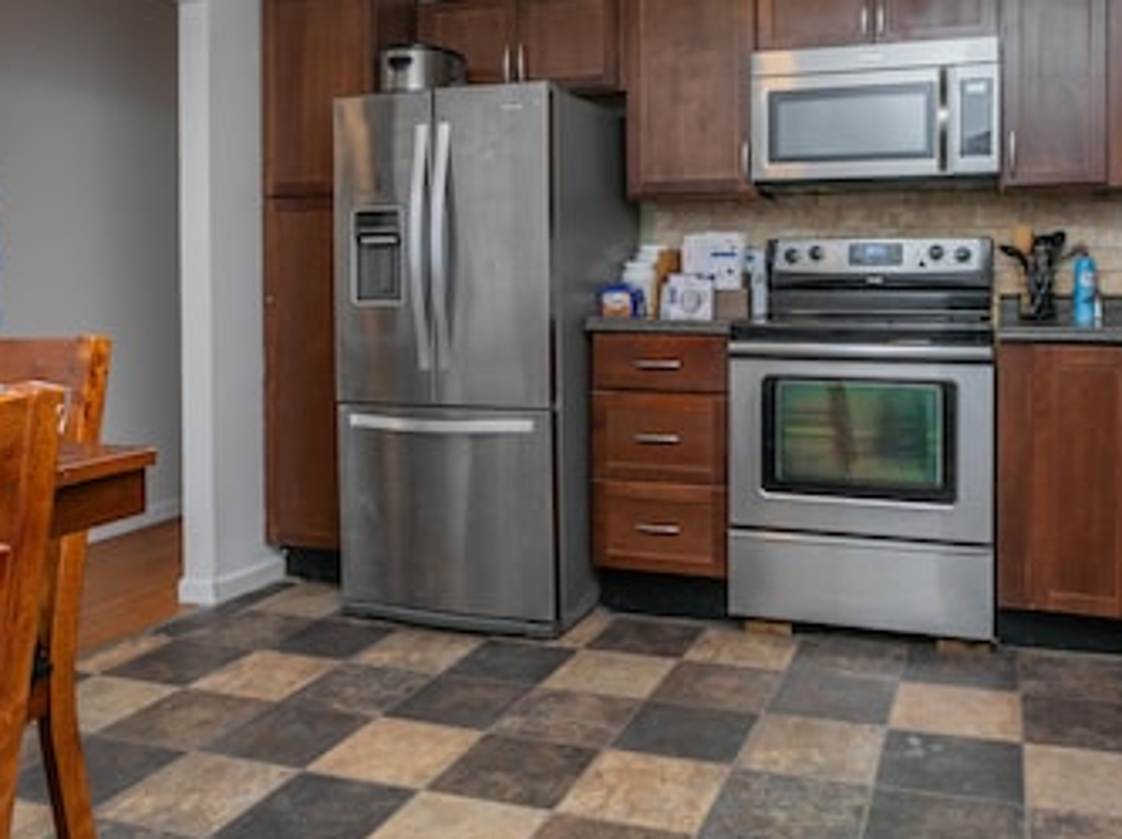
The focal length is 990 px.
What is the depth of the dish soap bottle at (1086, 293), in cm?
315.8
